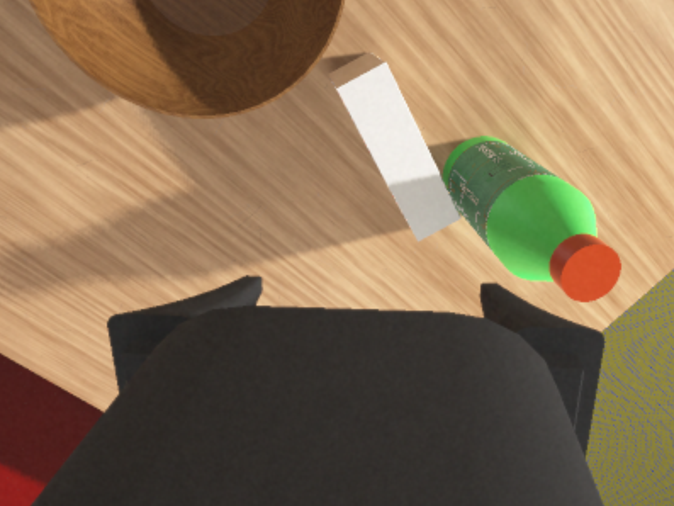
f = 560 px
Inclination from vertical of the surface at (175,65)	35°
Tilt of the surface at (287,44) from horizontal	58°
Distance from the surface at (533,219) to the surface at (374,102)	11 cm
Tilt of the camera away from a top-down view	25°
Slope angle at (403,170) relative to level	0°
